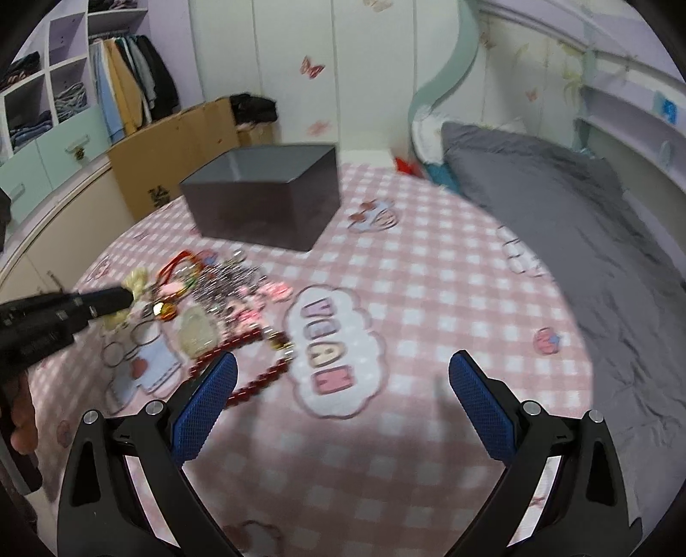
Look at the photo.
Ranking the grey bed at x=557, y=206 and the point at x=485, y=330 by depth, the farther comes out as the grey bed at x=557, y=206.
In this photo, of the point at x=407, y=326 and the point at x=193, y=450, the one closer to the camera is the point at x=193, y=450.
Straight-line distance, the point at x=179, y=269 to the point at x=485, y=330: 27.1 cm.
